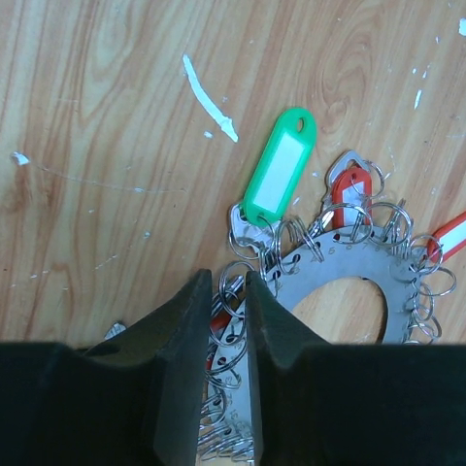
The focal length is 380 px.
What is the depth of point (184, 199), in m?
0.14
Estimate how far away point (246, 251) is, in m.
0.16
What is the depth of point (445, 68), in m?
0.18
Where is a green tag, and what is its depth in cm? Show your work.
Location: (278, 173)
Endpoints: (255, 224), (305, 110)
Apparent size = sqrt((305 - 255)**2 + (224 - 110)**2) = 124 px
Physical size ~ 4.9 cm
Depth = focal length * physical size / apparent size = 380 * 4.9 / 124 = 15.0 cm
